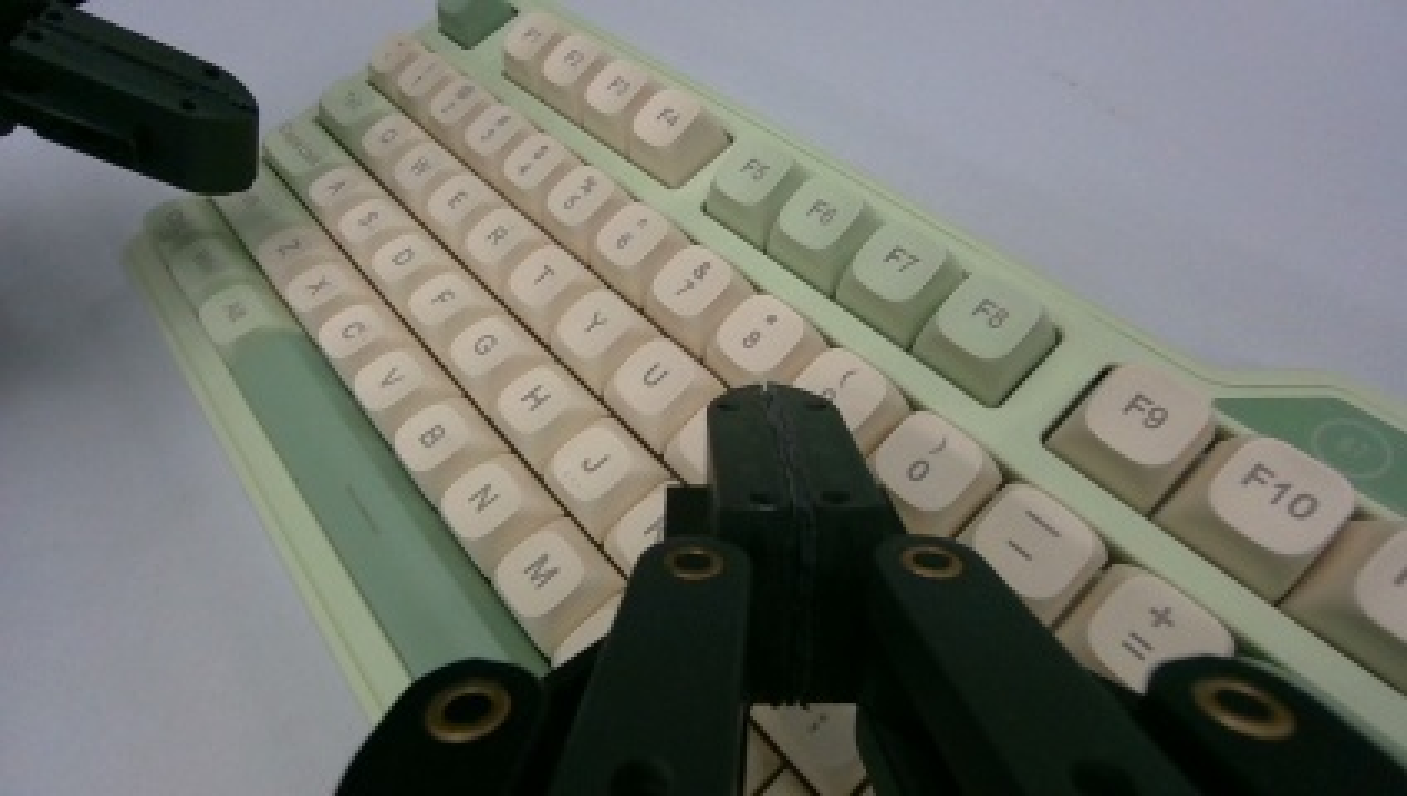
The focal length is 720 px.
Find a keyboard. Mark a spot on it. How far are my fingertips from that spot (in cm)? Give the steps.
Where the fingertips would meet: pixel (759, 439), depth ≈ 11.2 cm
Keyboard: pixel (535, 250), depth ≈ 15.9 cm
Forward = object depth − fingertip depth = 15.9 − 11.2 = 4.7 cm
Right of the fingertips ≈ -4.5 cm
Down from the fingertips ≈ -3.9 cm
Distance = √(forward² + right² + down²) = √(4.7² + (-4.5)² + (-3.9)²) = 7.6 cm
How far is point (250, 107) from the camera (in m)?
0.155
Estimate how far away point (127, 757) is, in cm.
14.7
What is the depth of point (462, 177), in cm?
17.6
